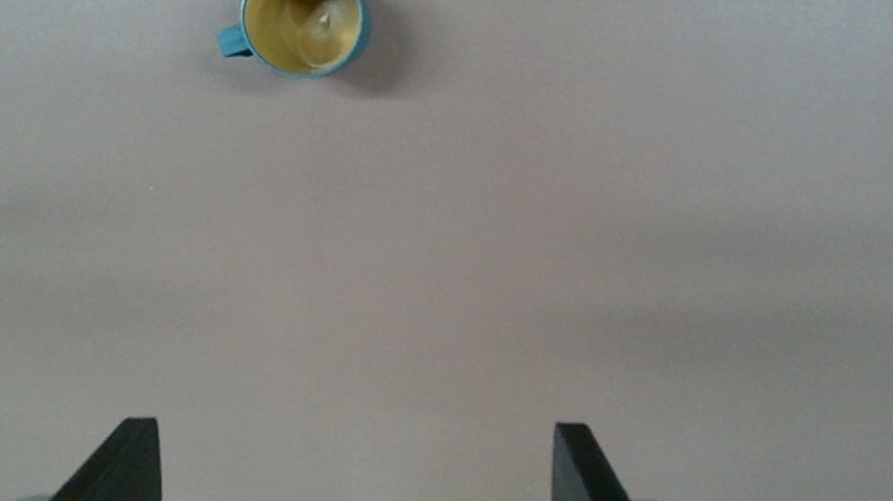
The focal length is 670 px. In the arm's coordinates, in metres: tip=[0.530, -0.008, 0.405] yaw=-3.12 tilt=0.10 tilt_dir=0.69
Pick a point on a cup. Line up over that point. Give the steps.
Cup: pixel (304, 25)
Where the gripper would land: (425, 180)
Gap right in the picture: about -0.097 m
Gap up in the picture: about 0.128 m
Picture right, in the arm's axes = (cos(yaw), sin(yaw)) = (cos(-3.12), sin(-3.12)) = (-1.000, -0.022)
Picture up, in the arm's axes = (-sin(yaw), cos(yaw)) = (0.022, -1.000)
Move = gap right * picture right + gap up * picture up = -0.097 * (-1.000, -0.022) + 0.128 * (0.022, -1.000) = (0.100, -0.126) m
Goal = tip + move = (0.530, -0.008) + (0.100, -0.126) = (0.630, -0.134) m
Length of the move = sqrt(0.100^2 + (-0.126)^2) = 0.161 m
Lined up to begin with (within 0.02 m)? 0.161 >= 0.02, so no
